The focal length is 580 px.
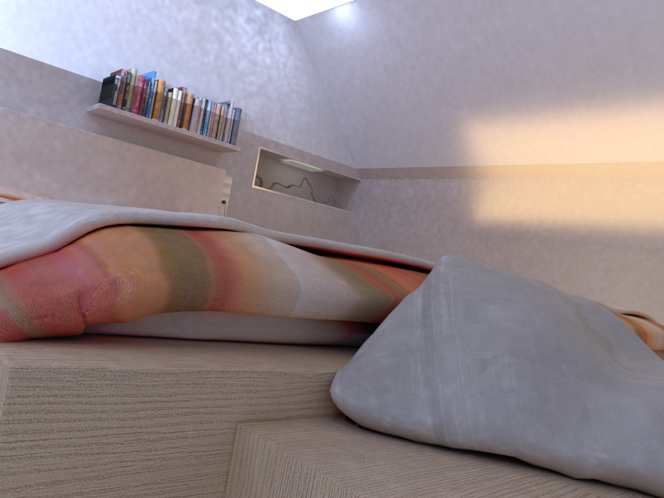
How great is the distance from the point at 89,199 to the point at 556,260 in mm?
2738

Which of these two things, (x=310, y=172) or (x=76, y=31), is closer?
(x=76, y=31)

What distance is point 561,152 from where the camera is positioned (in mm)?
3348

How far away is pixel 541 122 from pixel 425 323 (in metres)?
2.95

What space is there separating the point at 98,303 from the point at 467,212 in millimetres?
3583

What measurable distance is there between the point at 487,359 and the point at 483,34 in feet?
9.89

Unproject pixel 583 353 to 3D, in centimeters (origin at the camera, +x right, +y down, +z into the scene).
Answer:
(30, 12, 68)

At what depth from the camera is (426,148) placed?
4068 millimetres

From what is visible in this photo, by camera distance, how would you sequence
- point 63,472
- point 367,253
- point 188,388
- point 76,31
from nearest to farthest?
point 63,472 < point 188,388 < point 367,253 < point 76,31

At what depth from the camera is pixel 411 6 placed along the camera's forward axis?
346 centimetres

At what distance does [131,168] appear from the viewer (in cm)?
343

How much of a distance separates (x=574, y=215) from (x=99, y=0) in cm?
303

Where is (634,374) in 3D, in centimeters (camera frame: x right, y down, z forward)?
(36, 15, 69)

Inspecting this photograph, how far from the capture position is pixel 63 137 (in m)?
3.17

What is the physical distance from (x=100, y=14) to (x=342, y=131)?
1.95 metres

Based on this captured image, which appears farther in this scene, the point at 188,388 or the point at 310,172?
the point at 310,172

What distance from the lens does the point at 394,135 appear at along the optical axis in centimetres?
421

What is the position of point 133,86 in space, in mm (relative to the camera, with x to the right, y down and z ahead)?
(-1146, -937, 3316)

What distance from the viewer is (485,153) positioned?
3736 millimetres

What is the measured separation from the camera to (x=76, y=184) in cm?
323

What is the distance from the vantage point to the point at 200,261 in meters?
0.64

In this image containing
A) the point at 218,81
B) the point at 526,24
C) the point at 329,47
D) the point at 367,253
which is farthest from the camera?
the point at 329,47

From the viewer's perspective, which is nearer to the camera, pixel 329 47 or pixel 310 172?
pixel 329 47
